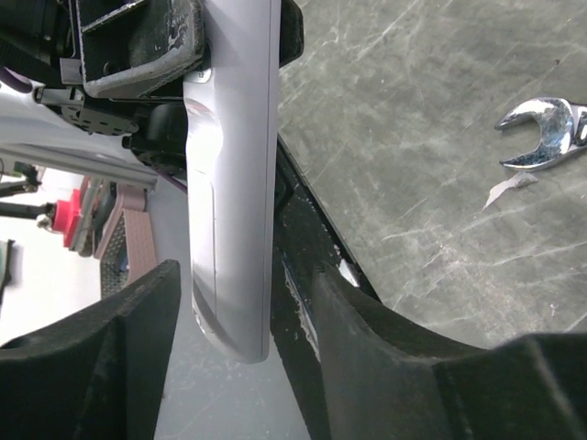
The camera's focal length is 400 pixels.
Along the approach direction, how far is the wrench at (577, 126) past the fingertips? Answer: Around 0.095 m
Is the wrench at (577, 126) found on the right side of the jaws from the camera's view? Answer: Yes
